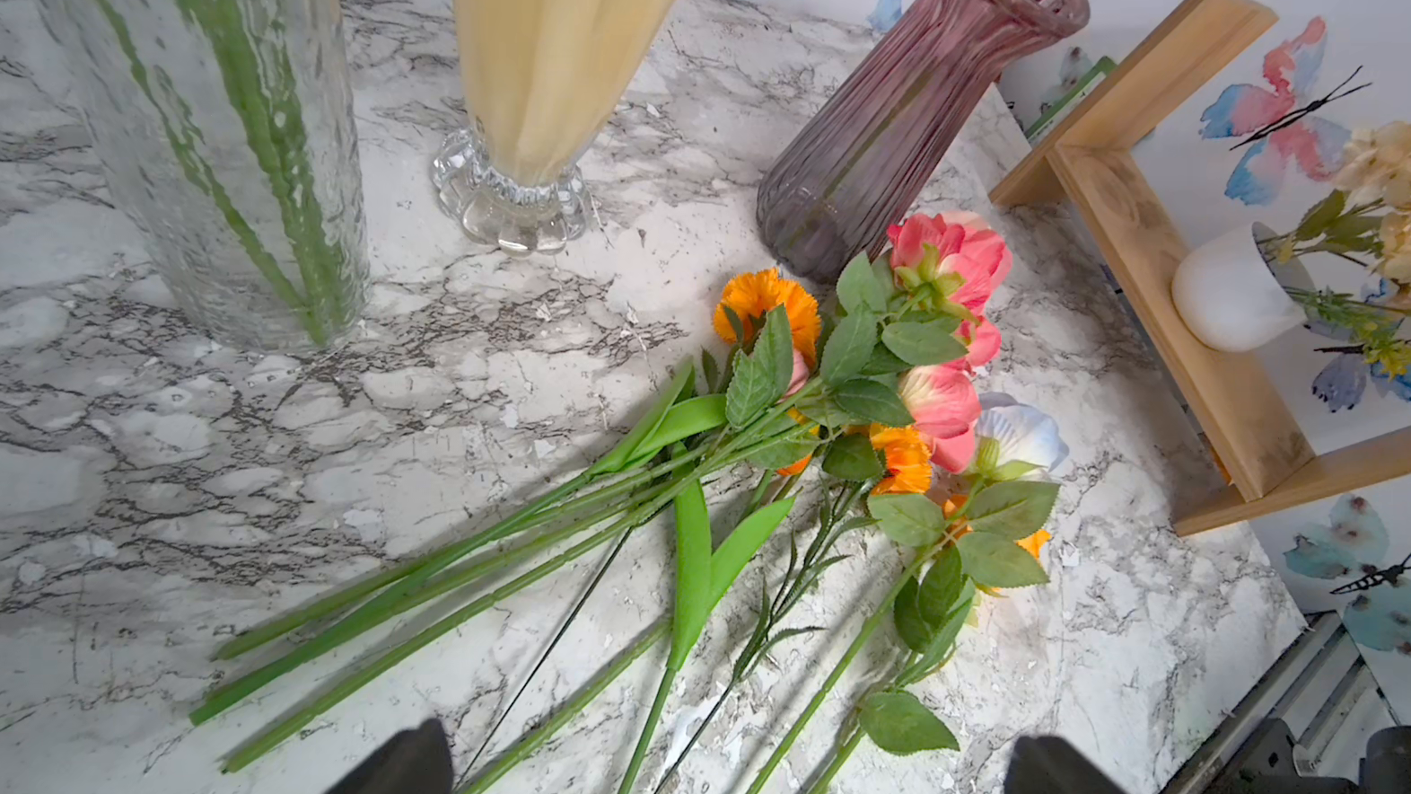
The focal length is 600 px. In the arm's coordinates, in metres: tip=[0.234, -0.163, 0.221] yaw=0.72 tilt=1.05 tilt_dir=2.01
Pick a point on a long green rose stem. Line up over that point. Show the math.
Long green rose stem: pixel (882, 613)
Where the gripper would land: (515, 777)
Gap right in the image ~ 0.199 m
Gap up in the image ~ 0.082 m
Image right, in the arm's axes = (cos(yaw), sin(yaw)) = (cos(0.72), sin(0.72)) = (0.752, 0.659)
Image up, in the arm's axes = (-sin(yaw), cos(yaw)) = (-0.659, 0.752)
Move = gap right * image right + gap up * image up = 0.199 * (0.752, 0.659) + 0.082 * (-0.659, 0.752) = (0.096, 0.193) m
New position = tip + move = (0.234, -0.163) + (0.096, 0.193) = (0.330, 0.030) m
Distance to move = sqrt(0.096**2 + 0.193**2) = 0.216 m
Lined up before the move (within 0.02 m)? 0.216 >= 0.02, so no
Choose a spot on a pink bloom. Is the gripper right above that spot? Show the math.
Pink bloom: pixel (936, 392)
Where the gripper would land: (515, 777)
Gap right in the image ~ 0.203 m
Gap up in the image ~ 0.190 m
Image right, in the arm's axes = (cos(yaw), sin(yaw)) = (cos(0.72), sin(0.72)) = (0.752, 0.659)
Image up, in the arm's axes = (-sin(yaw), cos(yaw)) = (-0.659, 0.752)
Move = gap right * image right + gap up * image up = 0.203 * (0.752, 0.659) + 0.190 * (-0.659, 0.752) = (0.027, 0.277) m
New position = tip + move = (0.234, -0.163) + (0.027, 0.277) = (0.261, 0.114) m
Distance to move = sqrt(0.027**2 + 0.277**2) = 0.278 m
Lined up (within 0.02 m)? 0.278 >= 0.02, so no
